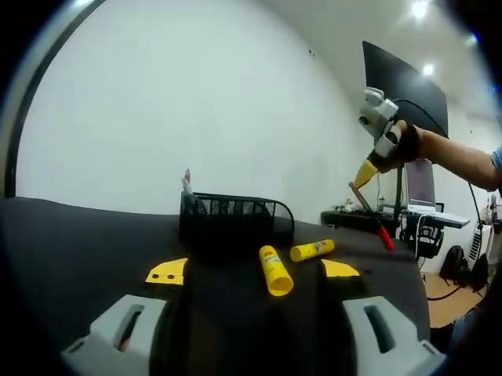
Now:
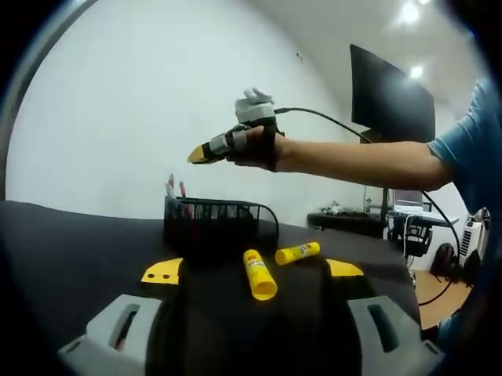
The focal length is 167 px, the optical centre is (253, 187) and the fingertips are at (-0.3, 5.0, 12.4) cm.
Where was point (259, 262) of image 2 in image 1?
[275, 257]
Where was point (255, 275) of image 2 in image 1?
[272, 271]
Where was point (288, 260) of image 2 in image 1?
[303, 257]
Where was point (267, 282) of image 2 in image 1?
[283, 278]
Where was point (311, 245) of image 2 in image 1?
[326, 242]
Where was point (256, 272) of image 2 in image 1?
[273, 267]
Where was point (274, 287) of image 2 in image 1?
[291, 283]
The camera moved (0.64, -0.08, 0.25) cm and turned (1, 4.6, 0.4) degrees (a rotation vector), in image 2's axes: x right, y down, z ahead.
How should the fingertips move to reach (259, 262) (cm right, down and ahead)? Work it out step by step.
Match in image 1: (275, 257)
Lens distortion: small
Corrected for the turn = (275, 257) rotated by (-1, -4.6, -0.4) degrees = (262, 260)
Shift in x = 262 - 259 = 3 px, too small to triangulate
Depth ≈ 22.3 cm
Right of the camera ≈ 0.8 cm
Down from the camera ≈ 10.8 cm
From the fingertips = (right, down, depth) - fingertips = (0.8, 10.8, 22.3) - (-0.3, 5.0, 12.4) = (1.1, 5.8, 9.9) cm
Between the fingers? no
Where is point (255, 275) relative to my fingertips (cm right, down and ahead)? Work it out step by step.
Match in image 1: (272, 271)
Lens distortion: small
Corrected for the turn = (272, 271) rotated by (-1, -4.6, -0.4) degrees = (259, 274)
Shift in x = 259 - 255 = 4 px, too small to triangulate
Depth ≈ 18.4 cm
Right of the camera ≈ 0.2 cm
Down from the camera ≈ 10.8 cm
From the fingertips = (right, down, depth) - fingertips = (0.2, 10.8, 18.4) - (-0.3, 5.0, 12.4) = (0.5, 5.8, 6.0) cm
Between the fingers? no
